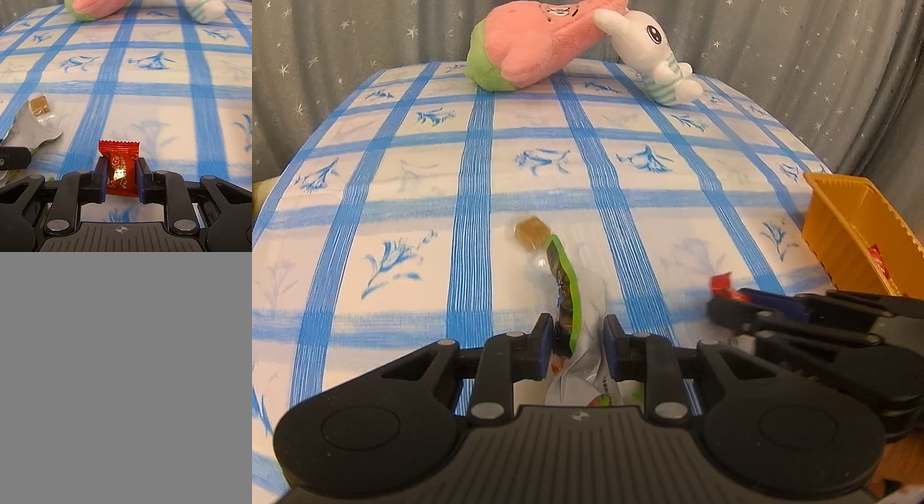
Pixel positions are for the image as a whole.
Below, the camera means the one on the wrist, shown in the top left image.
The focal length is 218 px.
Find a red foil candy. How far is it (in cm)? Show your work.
Position in the image: (120, 165)
Endpoints: (117, 195), (118, 141)
Size in pixels = sqrt((118 - 117)**2 + (195 - 141)**2) = 54 px
Physical size ~ 3.5 cm
Depth = focal length * physical size / size in pixels = 218 * 3.5 / 54 = 14.1 cm
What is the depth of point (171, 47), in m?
0.315
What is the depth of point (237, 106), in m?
0.216
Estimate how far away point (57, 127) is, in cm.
22.4
